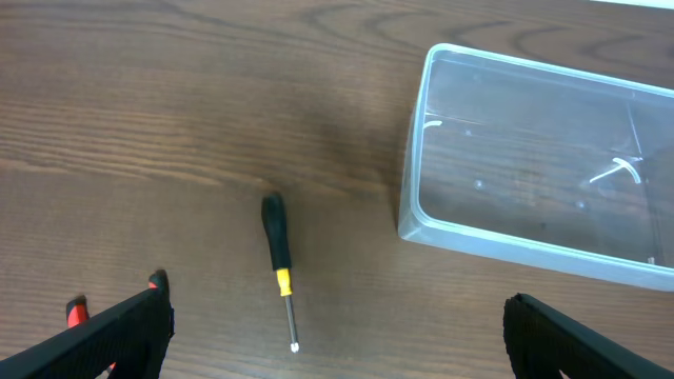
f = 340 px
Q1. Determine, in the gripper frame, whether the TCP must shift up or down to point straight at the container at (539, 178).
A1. down

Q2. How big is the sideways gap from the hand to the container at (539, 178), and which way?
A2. right by 23.0 centimeters

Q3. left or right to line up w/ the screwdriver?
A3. left

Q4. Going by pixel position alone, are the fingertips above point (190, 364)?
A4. yes

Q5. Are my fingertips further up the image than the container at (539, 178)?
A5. no

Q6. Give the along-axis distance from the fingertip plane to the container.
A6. approximately 28.6 centimeters

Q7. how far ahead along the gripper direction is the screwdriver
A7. approximately 23.5 centimeters

